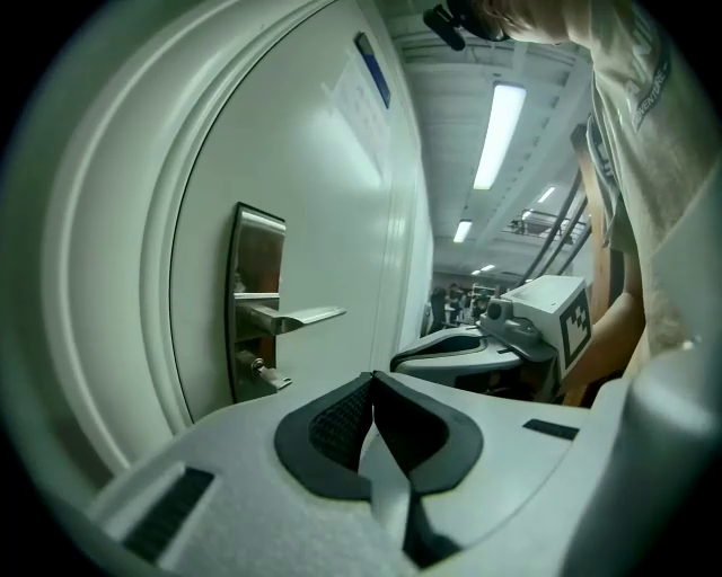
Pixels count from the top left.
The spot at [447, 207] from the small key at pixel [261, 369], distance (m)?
About 2.924 metres.

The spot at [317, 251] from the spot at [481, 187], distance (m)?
About 1.973 metres.

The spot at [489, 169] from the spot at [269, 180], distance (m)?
About 1.840 metres.

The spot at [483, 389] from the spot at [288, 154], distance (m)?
About 0.347 metres.

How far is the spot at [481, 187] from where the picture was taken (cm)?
About 140.9 centimetres.

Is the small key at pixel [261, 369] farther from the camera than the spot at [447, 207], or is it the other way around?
The spot at [447, 207].

